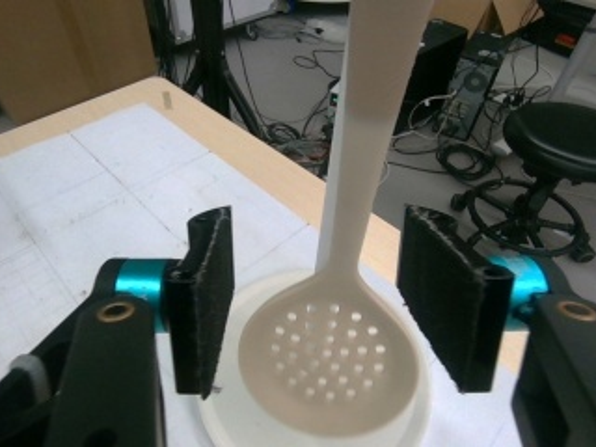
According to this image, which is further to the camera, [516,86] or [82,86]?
[516,86]

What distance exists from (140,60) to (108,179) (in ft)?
5.635

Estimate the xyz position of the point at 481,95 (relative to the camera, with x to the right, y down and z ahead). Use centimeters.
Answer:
(70.7, -49.4, 160.2)

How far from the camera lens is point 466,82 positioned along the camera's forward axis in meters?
1.589

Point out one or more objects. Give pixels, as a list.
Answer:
- spoon (328, 360)

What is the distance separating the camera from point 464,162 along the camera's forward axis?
1680mm

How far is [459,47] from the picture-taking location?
165.5 cm

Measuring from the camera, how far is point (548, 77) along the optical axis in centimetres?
218.9

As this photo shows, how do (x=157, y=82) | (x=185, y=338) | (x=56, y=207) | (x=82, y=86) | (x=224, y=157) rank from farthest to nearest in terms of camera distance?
(x=82, y=86) → (x=157, y=82) → (x=224, y=157) → (x=56, y=207) → (x=185, y=338)

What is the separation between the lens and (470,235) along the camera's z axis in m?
1.396

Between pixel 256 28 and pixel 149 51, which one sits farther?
pixel 256 28

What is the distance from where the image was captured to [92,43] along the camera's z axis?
1760 mm

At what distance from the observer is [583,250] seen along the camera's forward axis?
1322 mm

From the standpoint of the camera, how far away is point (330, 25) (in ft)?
8.464

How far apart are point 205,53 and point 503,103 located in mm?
1359

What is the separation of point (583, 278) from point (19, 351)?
4.943ft

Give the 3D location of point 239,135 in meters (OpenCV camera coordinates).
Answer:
(-0.093, -0.140, 0.636)

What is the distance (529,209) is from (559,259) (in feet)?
0.980
